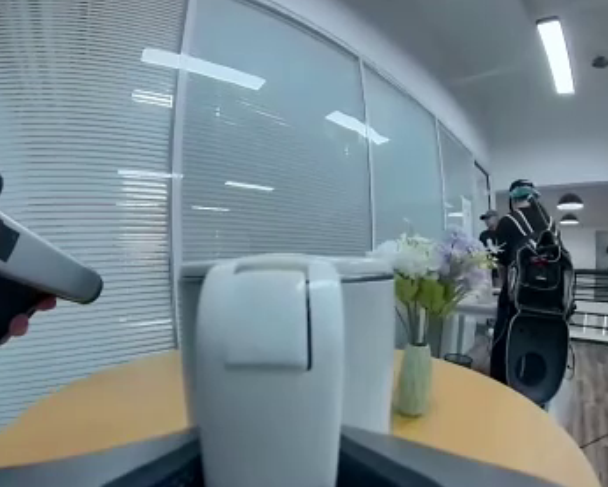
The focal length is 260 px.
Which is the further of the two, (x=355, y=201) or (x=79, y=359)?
(x=355, y=201)

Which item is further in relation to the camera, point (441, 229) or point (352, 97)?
point (441, 229)

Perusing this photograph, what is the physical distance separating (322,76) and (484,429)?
5.088ft

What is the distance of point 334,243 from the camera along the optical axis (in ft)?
4.291

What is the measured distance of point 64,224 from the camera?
24.34 inches

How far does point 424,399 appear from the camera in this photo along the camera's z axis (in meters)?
0.375

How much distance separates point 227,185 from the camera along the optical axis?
0.969 meters

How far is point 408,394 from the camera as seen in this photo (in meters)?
0.377

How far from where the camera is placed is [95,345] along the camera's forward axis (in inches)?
25.26

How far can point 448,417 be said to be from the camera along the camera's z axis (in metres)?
0.353

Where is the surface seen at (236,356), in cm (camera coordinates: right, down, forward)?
(-1.6, 2.7, 5.8)

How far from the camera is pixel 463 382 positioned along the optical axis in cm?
48.7

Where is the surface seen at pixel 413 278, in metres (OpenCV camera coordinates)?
(0.153, 0.046, 0.356)

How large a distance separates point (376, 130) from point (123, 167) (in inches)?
54.74

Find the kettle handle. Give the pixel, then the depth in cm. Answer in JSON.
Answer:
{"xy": [257, 445], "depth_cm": 5.5}

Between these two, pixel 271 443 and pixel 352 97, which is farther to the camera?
pixel 352 97

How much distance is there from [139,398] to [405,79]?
2411 mm

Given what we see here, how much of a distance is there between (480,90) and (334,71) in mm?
2543
